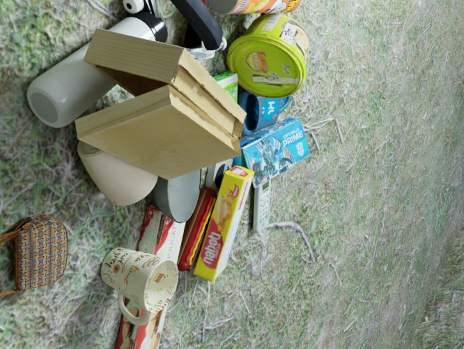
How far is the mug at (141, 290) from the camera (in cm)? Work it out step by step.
Endpoints: (101, 277), (178, 277)
Physical size ~ 11.9 cm
Size in the image = 178 - 101 = 77 px
Focal length ~ 640 px
Depth = focal length * physical size / size in the image = 640 * 11.9 / 77 = 98.9 cm
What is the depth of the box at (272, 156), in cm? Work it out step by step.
Endpoints: (234, 164), (302, 125)
Physical size ~ 16.1 cm
Size in the image = sqrt((302 - 234)**2 + (164 - 125)**2) = 78 px
Depth = focal length * physical size / size in the image = 640 * 16.1 / 78 = 132.1 cm
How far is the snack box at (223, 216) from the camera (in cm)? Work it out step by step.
Endpoints: (241, 166), (206, 279)
Physical size ~ 21.8 cm
Size in the image = sqrt((241 - 206)**2 + (279 - 166)**2) = 118 px
Depth = focal length * physical size / size in the image = 640 * 21.8 / 118 = 118.2 cm
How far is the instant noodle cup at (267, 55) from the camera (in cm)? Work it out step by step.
Endpoints: (268, 14), (268, 97)
Physical size ~ 15.2 cm
Size in the image = 97 - 14 = 83 px
Depth = focal length * physical size / size in the image = 640 * 15.2 / 83 = 117.2 cm
